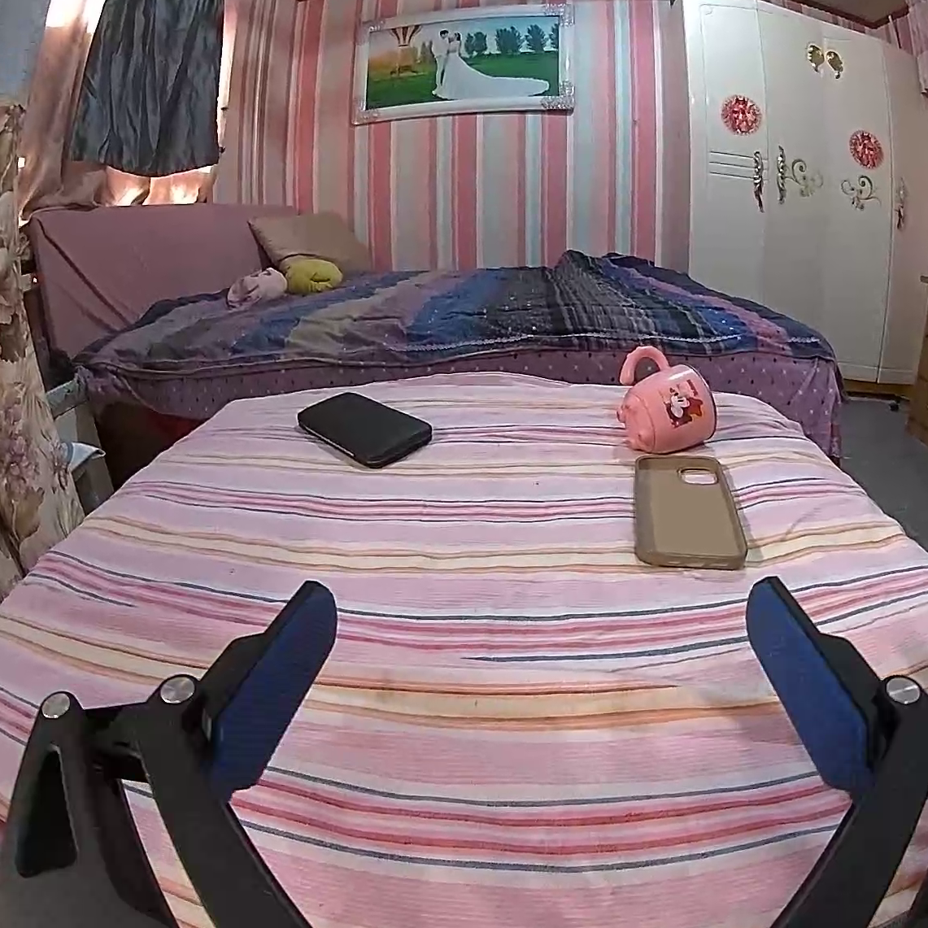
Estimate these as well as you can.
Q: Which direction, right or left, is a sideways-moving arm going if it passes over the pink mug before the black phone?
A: left
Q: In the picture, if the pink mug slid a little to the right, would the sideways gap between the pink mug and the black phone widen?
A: yes
